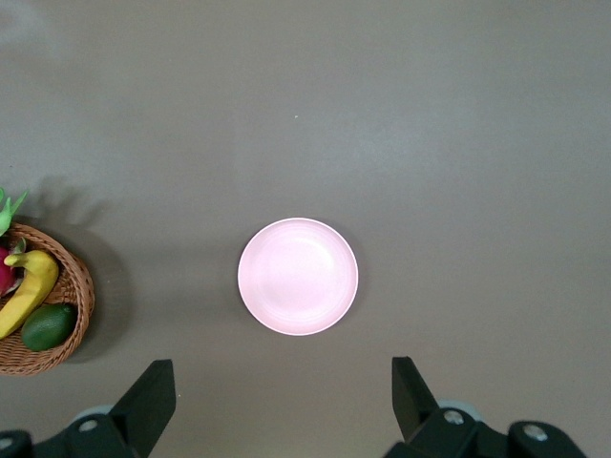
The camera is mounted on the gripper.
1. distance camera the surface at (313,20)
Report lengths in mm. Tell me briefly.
I'd say 584 millimetres.
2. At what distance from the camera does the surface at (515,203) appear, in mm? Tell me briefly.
Around 608 millimetres.
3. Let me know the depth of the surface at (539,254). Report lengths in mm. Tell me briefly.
It's about 616 millimetres away.
